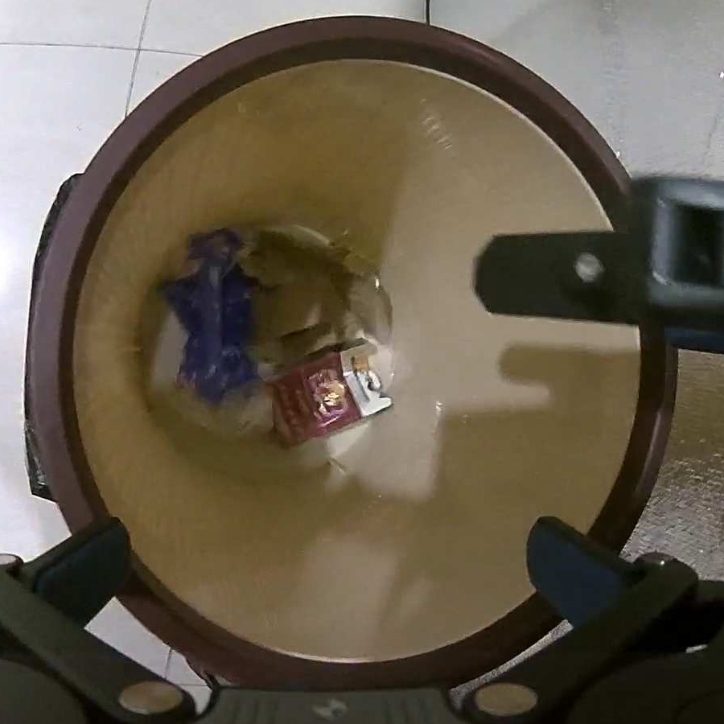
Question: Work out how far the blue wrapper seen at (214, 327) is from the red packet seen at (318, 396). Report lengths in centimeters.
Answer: 9.5 centimeters.

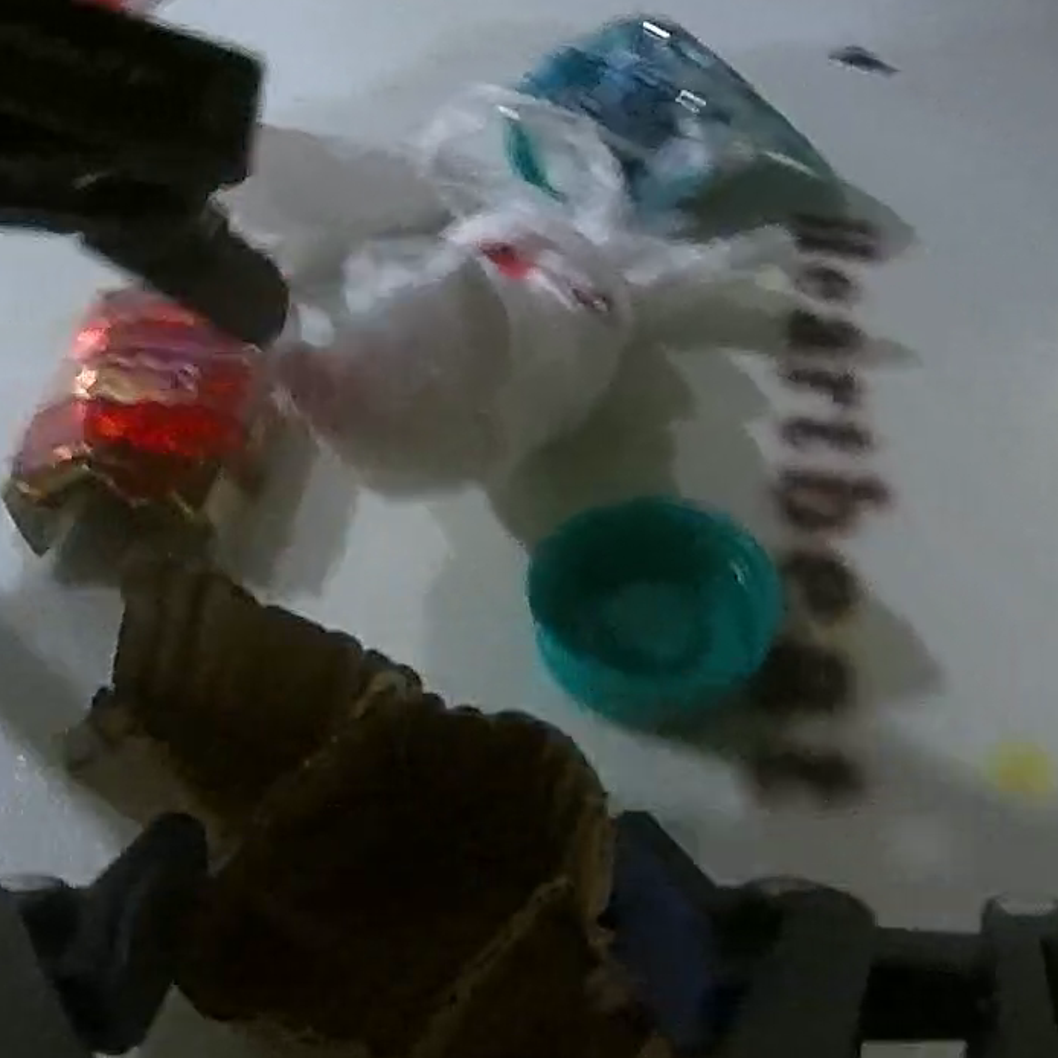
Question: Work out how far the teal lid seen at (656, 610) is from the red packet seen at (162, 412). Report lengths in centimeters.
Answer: 11.8 centimeters.

